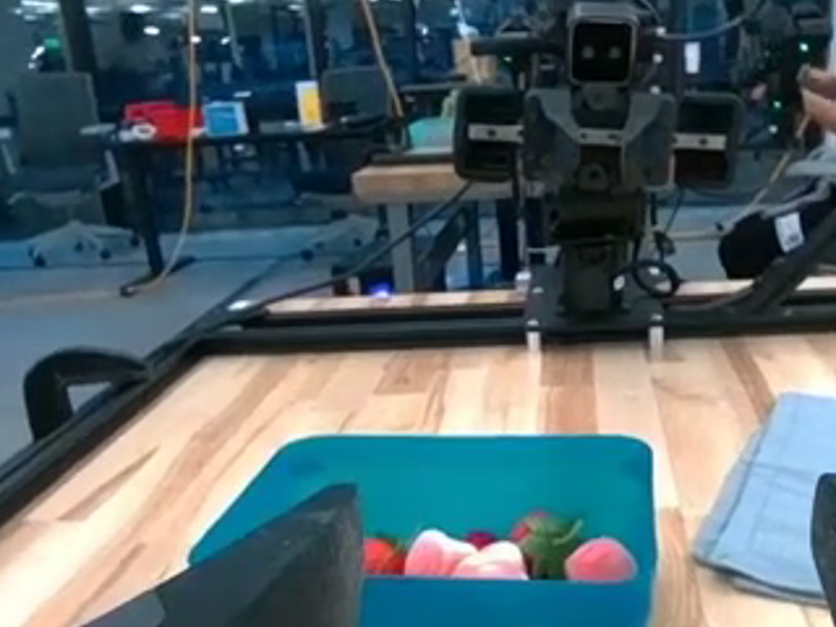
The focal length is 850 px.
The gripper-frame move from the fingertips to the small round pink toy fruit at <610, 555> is 36 mm right, 154 mm down and 235 mm forward.
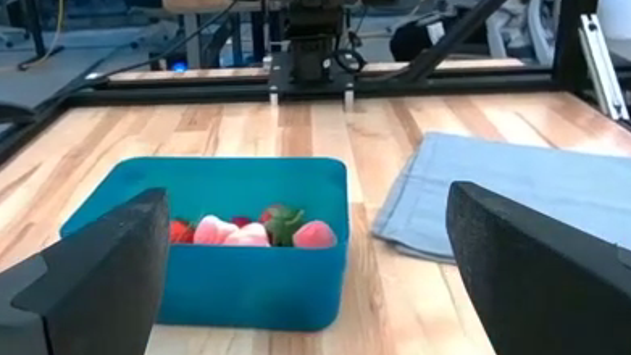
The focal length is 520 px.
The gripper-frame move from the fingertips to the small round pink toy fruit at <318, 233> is 34 mm right, 155 mm down and 234 mm forward.
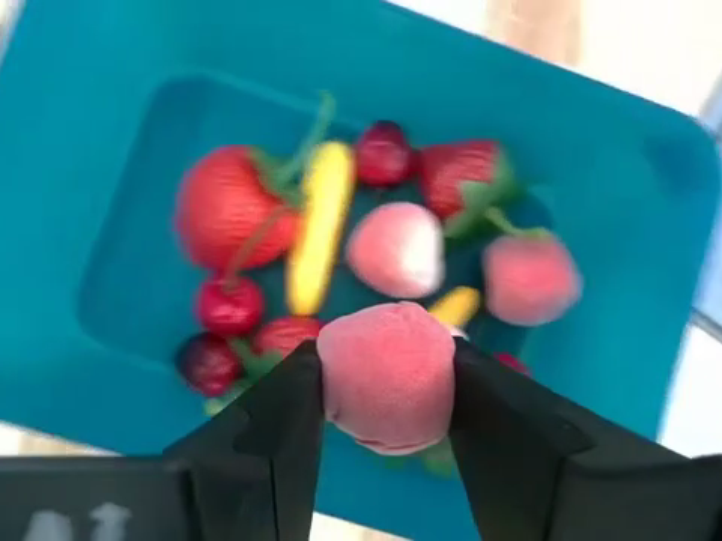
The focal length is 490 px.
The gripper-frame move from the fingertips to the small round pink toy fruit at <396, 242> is 9 mm right, 12 mm up and 52 mm forward.
